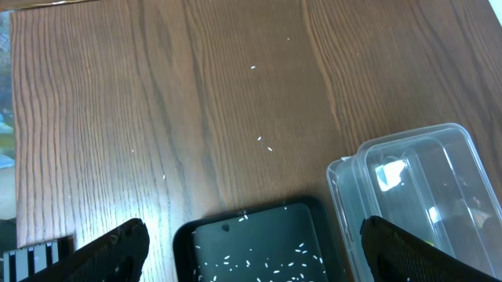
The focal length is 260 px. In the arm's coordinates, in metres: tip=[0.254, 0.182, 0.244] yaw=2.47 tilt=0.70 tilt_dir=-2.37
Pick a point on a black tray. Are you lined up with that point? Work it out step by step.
Black tray: at (238, 246)
Spot straight below the gripper: (232, 211)
Offset right in the image ≈ 0.008 m
Offset up in the image ≈ -0.044 m
Image right, in the arm's axes = (cos(yaw), sin(yaw)) = (cos(2.47), sin(2.47)) = (-0.783, 0.622)
Image up, in the arm's axes = (-sin(yaw), cos(yaw)) = (-0.622, -0.783)
Move = offset right × image right + offset up × image up = 0.008 × (-0.783, 0.622) + (-0.044) × (-0.622, -0.783) = (0.021, 0.039) m
Goal = tip + move = (0.254, 0.182) + (0.021, 0.039) = (0.275, 0.221) m
Distance to move = √(0.021² + 0.039²) = 0.044 m
Lined up (within 0.02 m)? 0.044 ≥ 0.02, so no
